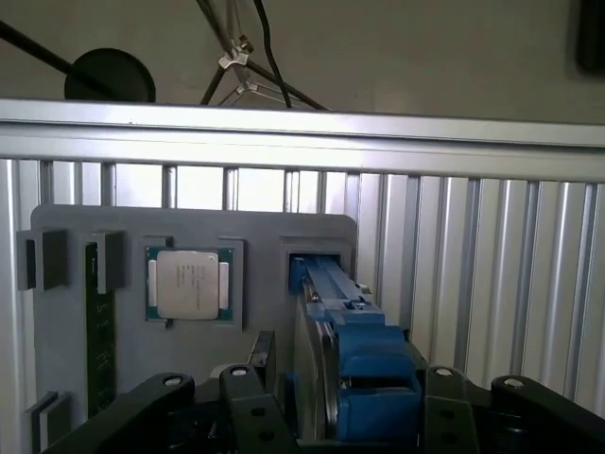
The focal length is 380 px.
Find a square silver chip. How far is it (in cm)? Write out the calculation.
Pixel: (187, 273)
Opposite edges: (187, 251), (187, 319)
Size in the image = 319 − 251 = 68 px
True size ≈ 4.2 cm
Depth = focal length × true size ÷ size in the image = 380 × 4.2 ÷ 68 = 23.5 cm
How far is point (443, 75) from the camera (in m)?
1.059
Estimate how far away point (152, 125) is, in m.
0.241
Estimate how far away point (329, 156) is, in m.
0.247
